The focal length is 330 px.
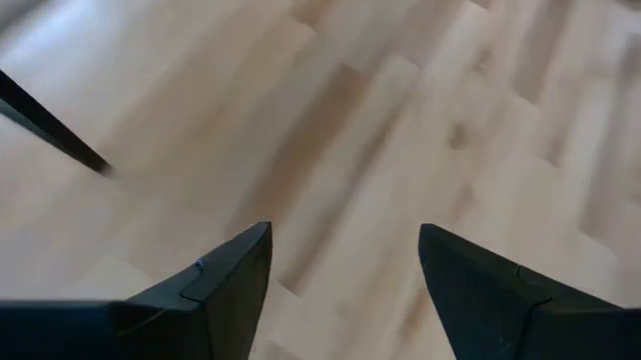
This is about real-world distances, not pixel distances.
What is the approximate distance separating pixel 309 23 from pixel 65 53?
0.799ft

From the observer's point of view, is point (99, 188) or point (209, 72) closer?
point (99, 188)

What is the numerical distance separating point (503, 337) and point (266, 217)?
23.9cm

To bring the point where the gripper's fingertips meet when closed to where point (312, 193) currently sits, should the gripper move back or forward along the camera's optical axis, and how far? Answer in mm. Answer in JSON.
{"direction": "forward", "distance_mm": 193}

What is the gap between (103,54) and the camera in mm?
311

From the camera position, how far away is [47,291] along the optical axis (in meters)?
0.245

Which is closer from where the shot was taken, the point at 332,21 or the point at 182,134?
the point at 182,134

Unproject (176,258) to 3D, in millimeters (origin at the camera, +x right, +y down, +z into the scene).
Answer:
(-121, 63, 267)

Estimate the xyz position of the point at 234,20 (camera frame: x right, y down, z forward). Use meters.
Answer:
(-0.095, -0.175, 0.348)

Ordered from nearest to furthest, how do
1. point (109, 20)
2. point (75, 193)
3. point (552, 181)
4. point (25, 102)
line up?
1. point (25, 102)
2. point (75, 193)
3. point (109, 20)
4. point (552, 181)

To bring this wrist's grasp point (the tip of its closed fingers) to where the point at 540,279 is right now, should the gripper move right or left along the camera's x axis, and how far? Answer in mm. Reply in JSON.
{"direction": "right", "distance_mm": 36}

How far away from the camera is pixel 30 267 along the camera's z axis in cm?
24.8

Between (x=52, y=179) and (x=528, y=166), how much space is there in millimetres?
458

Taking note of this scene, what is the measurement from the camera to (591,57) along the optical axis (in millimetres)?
421

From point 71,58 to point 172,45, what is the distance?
9.1 centimetres

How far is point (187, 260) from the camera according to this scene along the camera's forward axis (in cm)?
26.8

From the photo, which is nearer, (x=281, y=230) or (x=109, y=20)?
(x=281, y=230)

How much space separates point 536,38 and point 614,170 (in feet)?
0.619

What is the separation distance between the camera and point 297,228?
290 millimetres

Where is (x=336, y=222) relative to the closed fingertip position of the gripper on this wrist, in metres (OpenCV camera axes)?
(0.002, 0.017, 0.188)

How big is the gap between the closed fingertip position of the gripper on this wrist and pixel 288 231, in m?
0.185

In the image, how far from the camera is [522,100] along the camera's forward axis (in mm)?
378

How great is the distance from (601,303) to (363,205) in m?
0.246

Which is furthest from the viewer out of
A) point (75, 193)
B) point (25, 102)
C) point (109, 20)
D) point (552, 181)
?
point (552, 181)

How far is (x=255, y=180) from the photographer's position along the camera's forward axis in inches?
11.72

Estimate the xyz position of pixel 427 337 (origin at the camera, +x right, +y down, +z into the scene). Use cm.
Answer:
(9.1, 13.5, 28.0)

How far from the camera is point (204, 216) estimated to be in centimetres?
28.1
